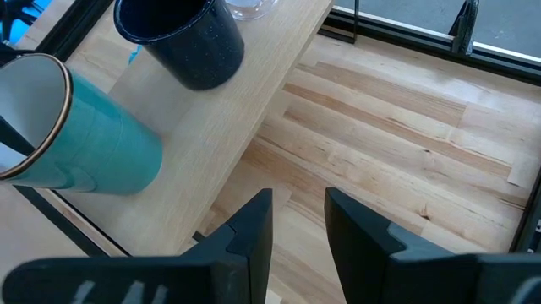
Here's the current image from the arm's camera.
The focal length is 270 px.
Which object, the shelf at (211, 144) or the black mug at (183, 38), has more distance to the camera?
the shelf
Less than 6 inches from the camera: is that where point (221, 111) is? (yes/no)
no
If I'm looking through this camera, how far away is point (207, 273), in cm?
approx. 3.5 centimetres
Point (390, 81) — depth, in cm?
approx. 41.7 centimetres
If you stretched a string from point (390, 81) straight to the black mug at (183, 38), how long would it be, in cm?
approx. 31.9 centimetres
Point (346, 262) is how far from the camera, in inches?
approx. 3.2 inches
